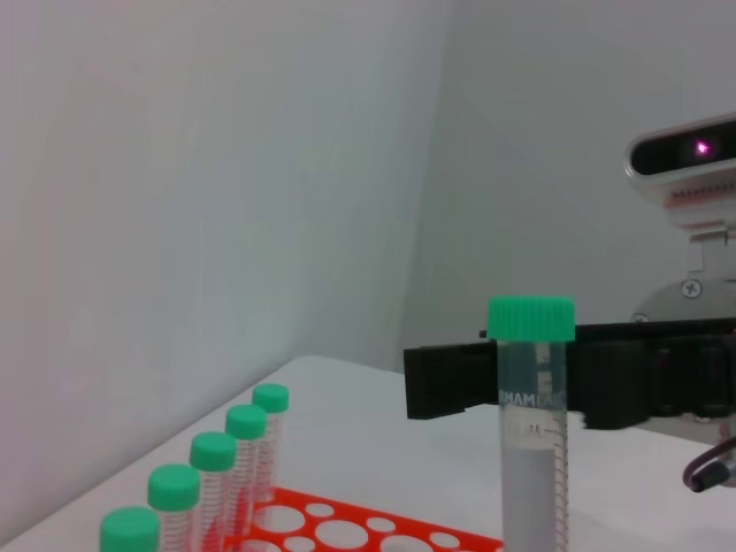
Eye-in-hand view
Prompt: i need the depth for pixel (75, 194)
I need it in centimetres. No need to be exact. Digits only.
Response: 44

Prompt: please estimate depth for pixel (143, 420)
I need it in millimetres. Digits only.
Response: 557

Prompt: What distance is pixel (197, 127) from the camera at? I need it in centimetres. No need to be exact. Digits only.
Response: 54

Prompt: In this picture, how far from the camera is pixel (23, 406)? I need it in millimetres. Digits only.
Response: 440

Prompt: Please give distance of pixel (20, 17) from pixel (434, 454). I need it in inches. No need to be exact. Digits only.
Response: 18

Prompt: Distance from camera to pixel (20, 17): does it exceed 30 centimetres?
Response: yes

